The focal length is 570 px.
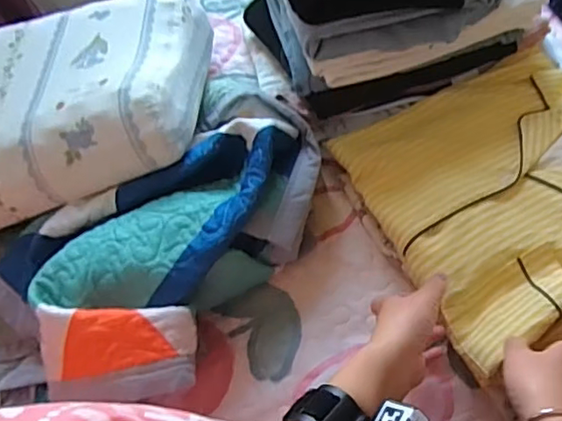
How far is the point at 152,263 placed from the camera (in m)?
0.55

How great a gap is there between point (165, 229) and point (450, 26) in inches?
14.03

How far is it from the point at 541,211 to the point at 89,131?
458mm

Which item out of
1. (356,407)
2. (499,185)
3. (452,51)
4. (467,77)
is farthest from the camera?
(467,77)

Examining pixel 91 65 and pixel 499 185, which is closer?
pixel 499 185

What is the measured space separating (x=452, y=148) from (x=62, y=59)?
0.44m

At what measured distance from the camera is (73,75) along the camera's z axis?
2.240 ft

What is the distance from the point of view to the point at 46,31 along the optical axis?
75.2 cm

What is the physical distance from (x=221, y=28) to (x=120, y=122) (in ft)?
1.05

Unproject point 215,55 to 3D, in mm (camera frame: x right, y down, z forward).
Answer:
(-82, -215, 839)

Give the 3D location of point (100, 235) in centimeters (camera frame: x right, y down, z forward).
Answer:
(-15.7, 2.3, 57.1)

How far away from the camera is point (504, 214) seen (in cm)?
54.4

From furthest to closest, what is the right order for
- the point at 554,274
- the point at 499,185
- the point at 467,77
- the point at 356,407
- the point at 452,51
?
the point at 467,77
the point at 452,51
the point at 499,185
the point at 554,274
the point at 356,407

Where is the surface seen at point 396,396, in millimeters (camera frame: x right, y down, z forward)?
(86, 137, 414)

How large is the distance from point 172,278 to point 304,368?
159 mm

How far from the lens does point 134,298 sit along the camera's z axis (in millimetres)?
548

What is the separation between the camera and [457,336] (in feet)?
1.71

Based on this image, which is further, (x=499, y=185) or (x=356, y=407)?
(x=499, y=185)

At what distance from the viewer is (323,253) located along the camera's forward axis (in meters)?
0.65

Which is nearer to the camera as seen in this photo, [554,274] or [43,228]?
[554,274]

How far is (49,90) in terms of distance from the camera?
0.68 meters

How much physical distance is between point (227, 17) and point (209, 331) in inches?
19.08

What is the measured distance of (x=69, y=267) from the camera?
553mm
